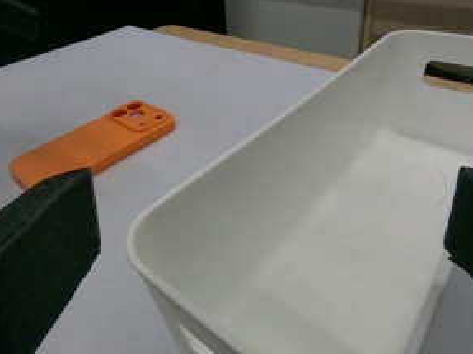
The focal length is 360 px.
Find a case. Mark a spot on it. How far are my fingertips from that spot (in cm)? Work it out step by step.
Where the fingertips would meet: at (266, 176), depth: about 11.2 cm
Case: at (91, 145), depth: about 34.0 cm
Ahead = object depth - fingertip depth = 34.0 - 11.2 = 22.8 cm
Right of the fingertips: about -14.8 cm
Down from the fingertips: about -1.6 cm
Total distance = sqrt(ahead^2 + right^2 + down^2) = sqrt(22.8^2 + (-14.8)^2 + (-1.6)^2) = 27.2 cm
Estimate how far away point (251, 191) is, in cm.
18.6
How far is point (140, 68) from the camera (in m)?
0.530
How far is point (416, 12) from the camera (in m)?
1.313
